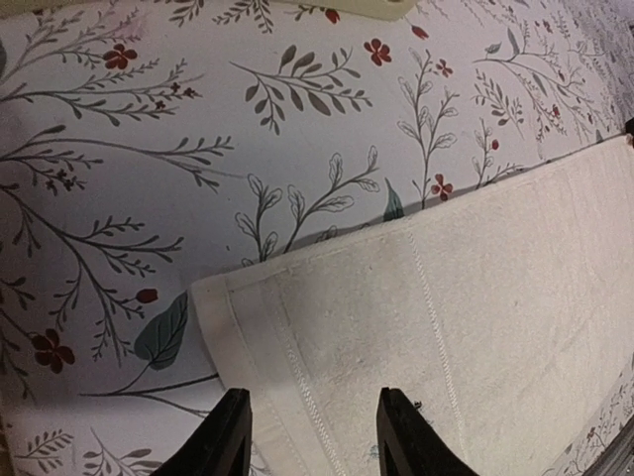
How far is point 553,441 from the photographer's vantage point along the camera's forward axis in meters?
0.195

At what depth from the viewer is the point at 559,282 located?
19.8 cm

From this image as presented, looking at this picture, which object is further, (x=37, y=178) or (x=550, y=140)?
(x=550, y=140)

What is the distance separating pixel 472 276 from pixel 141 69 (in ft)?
0.624

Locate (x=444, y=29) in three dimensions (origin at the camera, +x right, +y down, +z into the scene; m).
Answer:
(0.084, -0.131, 0.179)

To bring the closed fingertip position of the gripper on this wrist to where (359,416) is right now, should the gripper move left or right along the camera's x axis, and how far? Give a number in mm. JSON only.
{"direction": "right", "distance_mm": 21}

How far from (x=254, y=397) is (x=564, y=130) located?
0.954ft

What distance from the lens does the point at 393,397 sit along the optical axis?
3.38 inches

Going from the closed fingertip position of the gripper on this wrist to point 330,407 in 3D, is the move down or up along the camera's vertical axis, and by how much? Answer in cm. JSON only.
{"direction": "down", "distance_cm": 2.5}

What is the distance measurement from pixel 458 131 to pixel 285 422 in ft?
0.566

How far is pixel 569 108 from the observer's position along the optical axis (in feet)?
0.739

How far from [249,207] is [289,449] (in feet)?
0.353

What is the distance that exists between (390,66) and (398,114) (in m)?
0.028

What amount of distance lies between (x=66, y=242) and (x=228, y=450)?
0.319ft

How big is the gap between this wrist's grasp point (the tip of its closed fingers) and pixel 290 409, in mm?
46

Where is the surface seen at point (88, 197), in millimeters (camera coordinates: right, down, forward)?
(-88, -14, 111)

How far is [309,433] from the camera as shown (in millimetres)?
133

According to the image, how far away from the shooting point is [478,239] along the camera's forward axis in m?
0.171

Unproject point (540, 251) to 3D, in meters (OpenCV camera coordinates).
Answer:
(0.151, 0.012, 0.191)

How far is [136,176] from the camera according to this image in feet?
0.389

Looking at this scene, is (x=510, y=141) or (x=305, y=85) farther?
(x=510, y=141)

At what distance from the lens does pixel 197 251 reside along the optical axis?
125 mm

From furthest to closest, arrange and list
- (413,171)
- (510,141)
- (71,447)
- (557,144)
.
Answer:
1. (557,144)
2. (510,141)
3. (413,171)
4. (71,447)

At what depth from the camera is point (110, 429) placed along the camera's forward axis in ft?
0.347

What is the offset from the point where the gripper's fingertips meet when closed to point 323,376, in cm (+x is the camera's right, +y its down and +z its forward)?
(0.4, 1.0, 4.3)

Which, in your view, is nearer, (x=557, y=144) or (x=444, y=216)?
(x=444, y=216)

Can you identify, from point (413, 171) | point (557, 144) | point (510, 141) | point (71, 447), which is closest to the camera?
point (71, 447)
